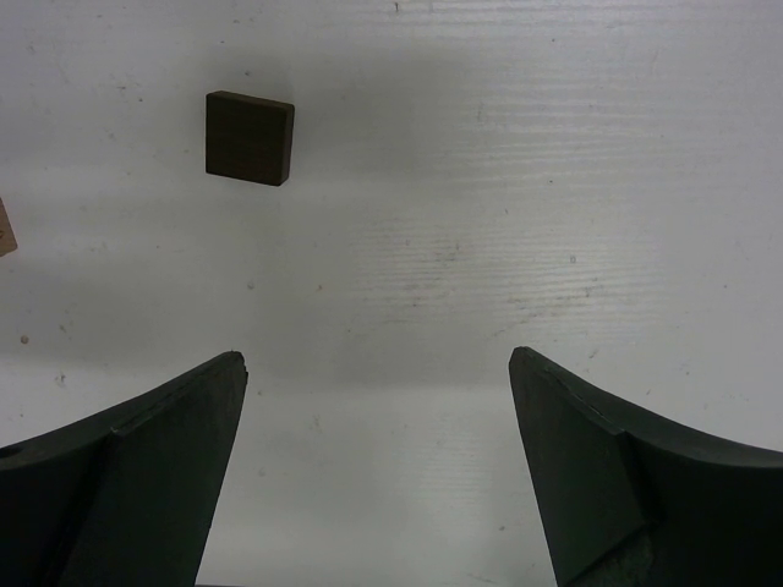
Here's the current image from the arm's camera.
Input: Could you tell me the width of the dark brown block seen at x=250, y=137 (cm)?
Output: 3.1 cm
